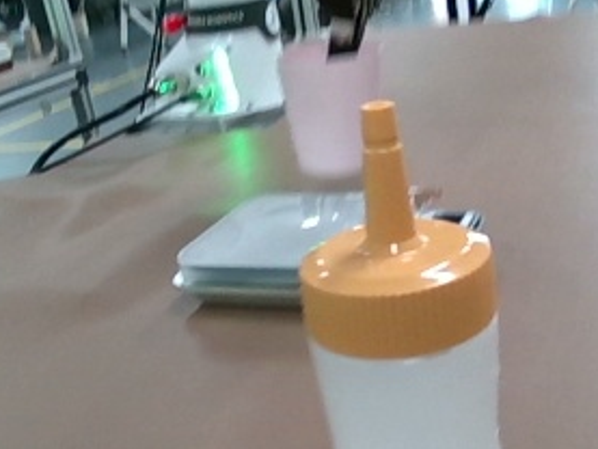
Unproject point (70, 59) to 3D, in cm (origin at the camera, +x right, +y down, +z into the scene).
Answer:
(-54.6, -39.0, 208.8)

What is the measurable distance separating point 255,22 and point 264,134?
165mm

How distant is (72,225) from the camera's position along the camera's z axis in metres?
0.83

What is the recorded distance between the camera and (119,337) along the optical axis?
0.58m

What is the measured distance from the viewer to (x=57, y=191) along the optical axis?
960 mm

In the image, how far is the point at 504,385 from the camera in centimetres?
44.5

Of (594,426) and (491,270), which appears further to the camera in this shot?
(594,426)

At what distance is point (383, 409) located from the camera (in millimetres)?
216

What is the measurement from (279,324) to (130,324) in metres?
0.11

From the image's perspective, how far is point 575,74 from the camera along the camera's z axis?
1.14 metres

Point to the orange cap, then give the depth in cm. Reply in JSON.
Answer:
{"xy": [398, 279], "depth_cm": 20.9}

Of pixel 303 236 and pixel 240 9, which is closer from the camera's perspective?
pixel 303 236

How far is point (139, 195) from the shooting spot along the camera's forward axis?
90.1cm

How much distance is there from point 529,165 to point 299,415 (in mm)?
446

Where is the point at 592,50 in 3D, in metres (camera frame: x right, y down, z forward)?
(0.446, -0.261, 1.281)

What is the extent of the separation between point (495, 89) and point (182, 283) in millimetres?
669

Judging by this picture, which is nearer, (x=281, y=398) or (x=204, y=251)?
(x=281, y=398)

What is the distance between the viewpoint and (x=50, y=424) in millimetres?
481
